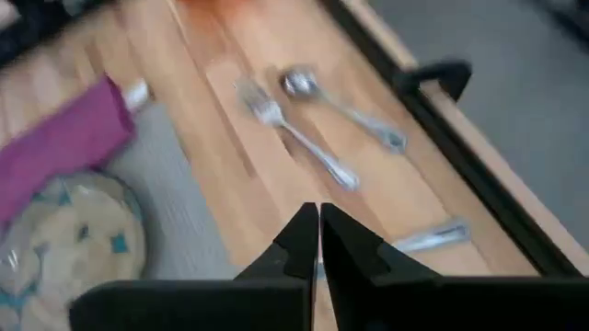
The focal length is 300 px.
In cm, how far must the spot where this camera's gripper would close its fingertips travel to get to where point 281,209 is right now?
23.1

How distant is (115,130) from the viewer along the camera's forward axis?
401 millimetres

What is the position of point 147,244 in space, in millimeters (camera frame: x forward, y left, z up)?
(357, 174, -91)

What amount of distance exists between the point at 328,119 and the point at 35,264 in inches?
15.84

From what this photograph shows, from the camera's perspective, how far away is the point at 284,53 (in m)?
0.395

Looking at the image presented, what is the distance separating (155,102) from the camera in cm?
41.6

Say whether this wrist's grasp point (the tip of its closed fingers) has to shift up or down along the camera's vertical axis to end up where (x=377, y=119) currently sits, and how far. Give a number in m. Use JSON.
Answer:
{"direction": "up", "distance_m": 0.074}

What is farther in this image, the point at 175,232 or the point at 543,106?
the point at 543,106

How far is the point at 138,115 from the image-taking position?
415 mm

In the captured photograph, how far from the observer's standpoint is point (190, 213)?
14.06 inches

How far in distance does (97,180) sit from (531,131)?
1136 millimetres

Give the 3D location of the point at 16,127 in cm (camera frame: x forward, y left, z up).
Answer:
(45.6, 42.4, 6.3)

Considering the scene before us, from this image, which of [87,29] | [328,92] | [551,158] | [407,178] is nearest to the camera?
[407,178]

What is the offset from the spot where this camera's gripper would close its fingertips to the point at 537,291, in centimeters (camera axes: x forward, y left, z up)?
(-7.4, -1.9, 0.4)

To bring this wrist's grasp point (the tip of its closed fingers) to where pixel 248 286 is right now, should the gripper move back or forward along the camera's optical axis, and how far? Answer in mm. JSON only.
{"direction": "back", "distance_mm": 74}

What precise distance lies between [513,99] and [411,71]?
0.873 meters

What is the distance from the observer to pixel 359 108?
35.2cm

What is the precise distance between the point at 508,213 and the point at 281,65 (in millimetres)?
303

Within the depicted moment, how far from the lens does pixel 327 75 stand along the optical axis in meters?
0.373

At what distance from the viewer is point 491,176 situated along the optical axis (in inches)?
11.55

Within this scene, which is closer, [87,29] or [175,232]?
[175,232]

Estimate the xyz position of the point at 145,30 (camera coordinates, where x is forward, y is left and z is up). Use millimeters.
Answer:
(459, 226, 211)

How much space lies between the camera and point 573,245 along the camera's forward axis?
266 millimetres

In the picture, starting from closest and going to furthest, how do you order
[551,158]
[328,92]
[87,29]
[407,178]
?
1. [407,178]
2. [328,92]
3. [87,29]
4. [551,158]

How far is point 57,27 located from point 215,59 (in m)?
0.305

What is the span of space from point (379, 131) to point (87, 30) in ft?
1.614

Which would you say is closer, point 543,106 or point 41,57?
point 41,57
